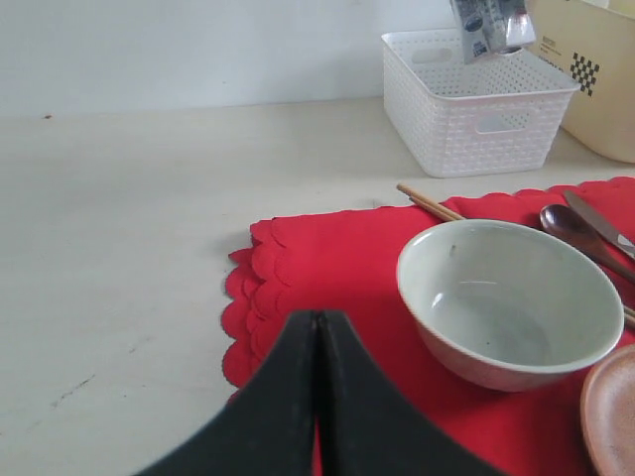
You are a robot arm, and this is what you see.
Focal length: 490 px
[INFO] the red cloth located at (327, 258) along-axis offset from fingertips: 25.4 centimeters
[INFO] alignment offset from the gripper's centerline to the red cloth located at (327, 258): 0.8 centimeters to the right, 9.8 centimeters down
